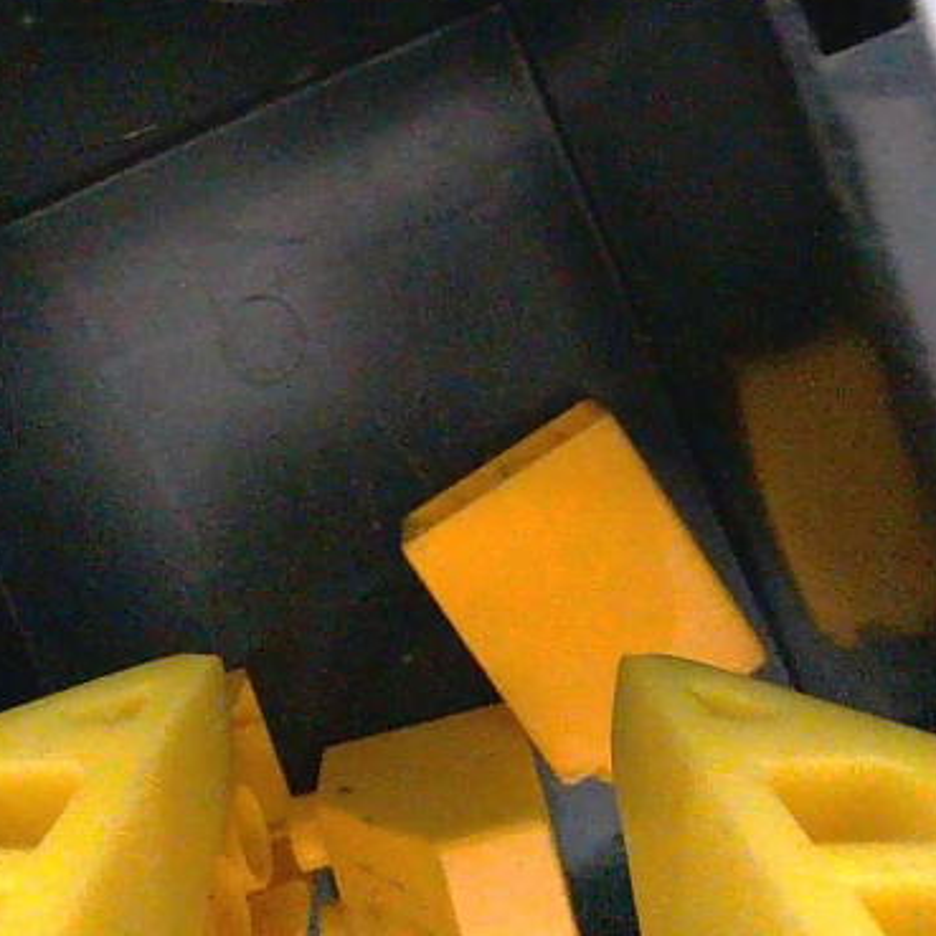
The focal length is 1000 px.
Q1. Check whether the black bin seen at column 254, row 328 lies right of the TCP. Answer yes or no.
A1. No

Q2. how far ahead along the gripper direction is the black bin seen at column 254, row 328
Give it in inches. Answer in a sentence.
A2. The approach depth from the fingertips to the black bin seen at column 254, row 328 is about 2.2 inches.

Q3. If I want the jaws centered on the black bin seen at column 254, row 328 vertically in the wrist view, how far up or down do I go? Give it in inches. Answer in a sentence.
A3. Measured in the wrist cam image, the black bin seen at column 254, row 328's vertical distance from the end effector's aim line is 0.5 inches up.

